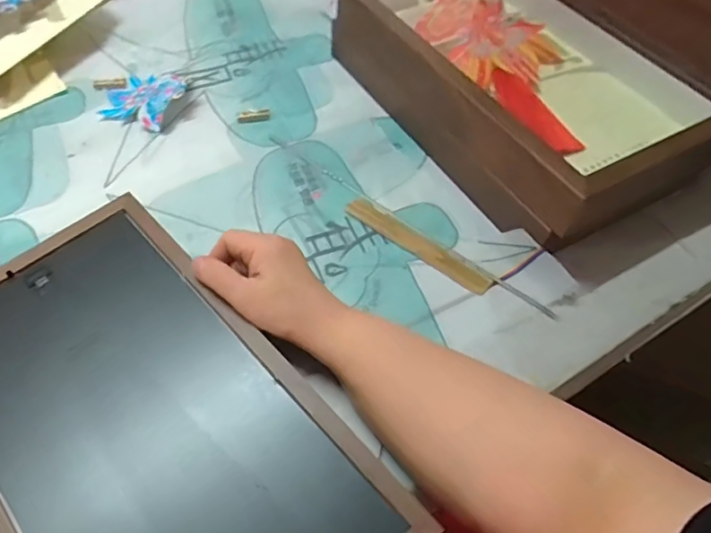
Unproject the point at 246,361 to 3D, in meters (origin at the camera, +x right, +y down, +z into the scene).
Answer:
(-0.076, 0.066, 0.368)

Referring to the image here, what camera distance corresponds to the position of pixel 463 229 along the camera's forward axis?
503 mm

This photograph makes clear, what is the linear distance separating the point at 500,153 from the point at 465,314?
13.6 centimetres

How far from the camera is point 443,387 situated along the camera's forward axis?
1.106 feet

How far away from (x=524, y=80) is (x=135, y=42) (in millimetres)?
457

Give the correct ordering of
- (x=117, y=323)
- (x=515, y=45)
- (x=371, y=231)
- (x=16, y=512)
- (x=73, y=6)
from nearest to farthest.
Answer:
1. (x=16, y=512)
2. (x=117, y=323)
3. (x=371, y=231)
4. (x=515, y=45)
5. (x=73, y=6)

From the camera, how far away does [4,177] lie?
510 millimetres

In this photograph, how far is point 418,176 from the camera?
0.541 metres

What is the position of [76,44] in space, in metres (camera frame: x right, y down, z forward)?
(-0.327, -0.260, 0.611)

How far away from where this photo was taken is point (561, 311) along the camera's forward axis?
458 mm

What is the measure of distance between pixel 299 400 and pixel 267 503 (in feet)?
0.216

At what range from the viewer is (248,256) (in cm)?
39.0

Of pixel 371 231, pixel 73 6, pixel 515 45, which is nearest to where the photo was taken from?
pixel 371 231

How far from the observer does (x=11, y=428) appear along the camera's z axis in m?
0.333

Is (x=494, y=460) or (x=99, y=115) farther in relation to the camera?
(x=99, y=115)

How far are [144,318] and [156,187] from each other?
0.578 feet

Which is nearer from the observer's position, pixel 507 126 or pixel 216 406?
pixel 216 406

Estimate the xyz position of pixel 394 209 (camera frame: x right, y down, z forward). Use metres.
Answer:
(0.035, -0.053, 0.513)

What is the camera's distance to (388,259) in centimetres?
47.4

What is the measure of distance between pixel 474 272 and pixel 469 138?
0.118 m

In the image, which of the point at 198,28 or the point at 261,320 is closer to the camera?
the point at 261,320

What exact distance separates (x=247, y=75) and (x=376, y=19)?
0.544 feet

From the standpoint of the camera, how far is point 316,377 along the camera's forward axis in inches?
14.69
